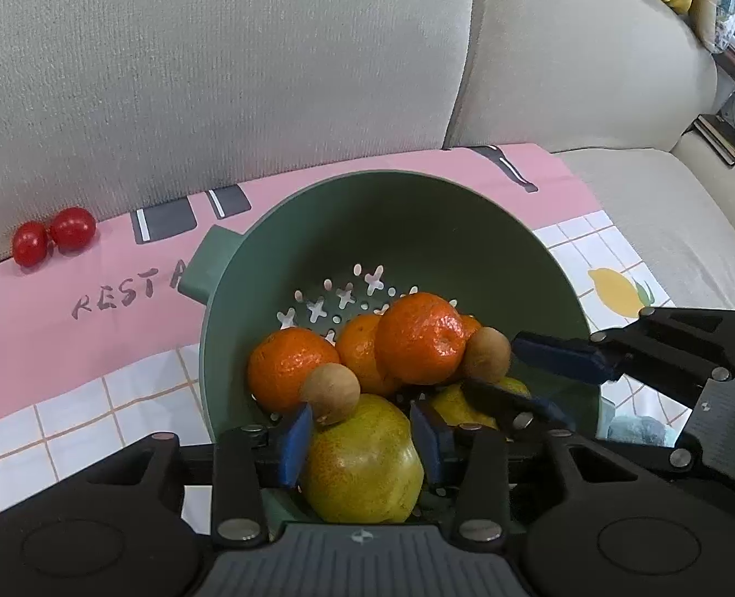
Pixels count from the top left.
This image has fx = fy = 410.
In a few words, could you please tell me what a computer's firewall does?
Filters network traffic
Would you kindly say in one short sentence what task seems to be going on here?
Robot grippers seem to be handling fruit in a container.
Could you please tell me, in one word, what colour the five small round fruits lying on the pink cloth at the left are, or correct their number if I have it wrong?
Two
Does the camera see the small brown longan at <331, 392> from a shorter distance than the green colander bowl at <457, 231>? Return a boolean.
true
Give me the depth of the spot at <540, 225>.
13.1 inches
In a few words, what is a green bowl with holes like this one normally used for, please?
Rinsing or draining food
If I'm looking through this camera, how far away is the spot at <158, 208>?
10.2 inches
